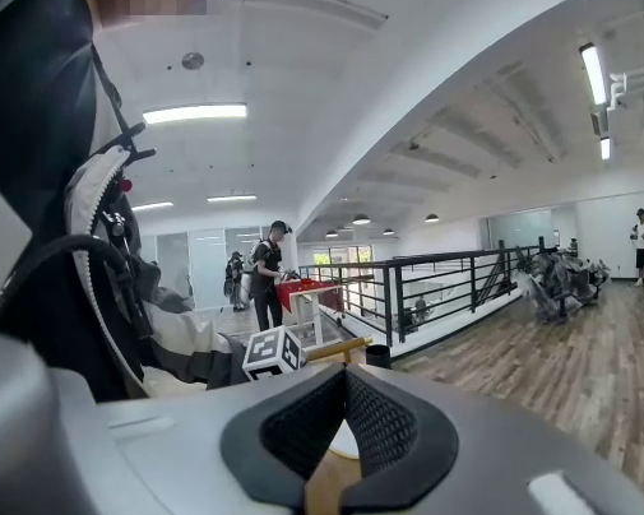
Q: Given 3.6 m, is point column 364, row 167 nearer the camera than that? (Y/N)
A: Y.
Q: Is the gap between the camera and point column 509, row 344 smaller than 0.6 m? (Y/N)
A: N.
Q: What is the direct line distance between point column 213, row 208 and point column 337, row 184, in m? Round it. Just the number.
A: 4.4
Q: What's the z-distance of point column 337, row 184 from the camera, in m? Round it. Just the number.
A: 2.7
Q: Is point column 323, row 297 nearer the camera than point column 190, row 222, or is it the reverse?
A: point column 323, row 297
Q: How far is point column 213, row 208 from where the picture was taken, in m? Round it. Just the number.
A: 5.4
